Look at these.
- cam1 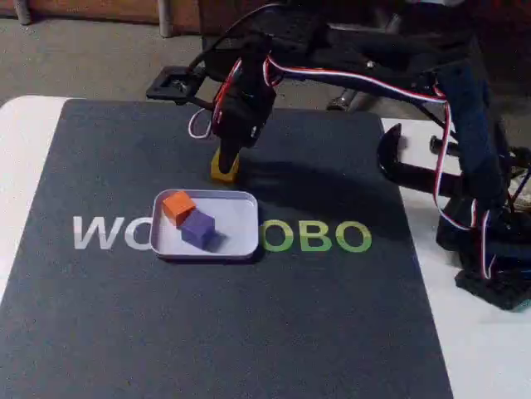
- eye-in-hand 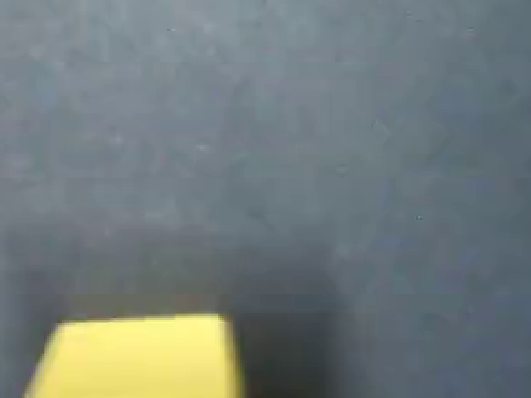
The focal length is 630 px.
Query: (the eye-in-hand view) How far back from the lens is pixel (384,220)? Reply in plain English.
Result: About 8.8 centimeters from the camera.
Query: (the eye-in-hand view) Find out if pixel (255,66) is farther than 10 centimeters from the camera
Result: Nope.
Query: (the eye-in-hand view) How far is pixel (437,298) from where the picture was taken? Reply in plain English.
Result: The depth is 9.2 centimeters.
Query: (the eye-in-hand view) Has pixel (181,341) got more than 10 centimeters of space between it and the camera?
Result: Nope.
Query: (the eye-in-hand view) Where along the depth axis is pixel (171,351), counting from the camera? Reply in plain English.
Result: Depth: 7.8 centimeters.
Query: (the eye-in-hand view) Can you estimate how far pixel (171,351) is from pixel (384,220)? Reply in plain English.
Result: Roughly 3.4 centimeters.
